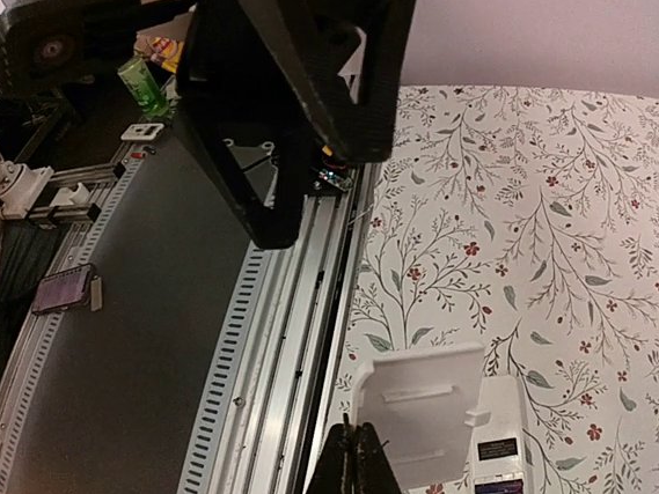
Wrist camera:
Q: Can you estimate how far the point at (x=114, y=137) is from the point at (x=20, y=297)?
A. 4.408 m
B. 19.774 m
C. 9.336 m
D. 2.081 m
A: D
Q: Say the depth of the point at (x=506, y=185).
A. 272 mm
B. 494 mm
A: B
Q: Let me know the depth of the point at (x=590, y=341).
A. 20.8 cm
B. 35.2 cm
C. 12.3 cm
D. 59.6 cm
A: B
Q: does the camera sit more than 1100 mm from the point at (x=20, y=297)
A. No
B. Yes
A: A
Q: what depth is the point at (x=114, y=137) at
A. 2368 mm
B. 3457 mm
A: A
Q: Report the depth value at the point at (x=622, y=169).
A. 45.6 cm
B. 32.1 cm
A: A
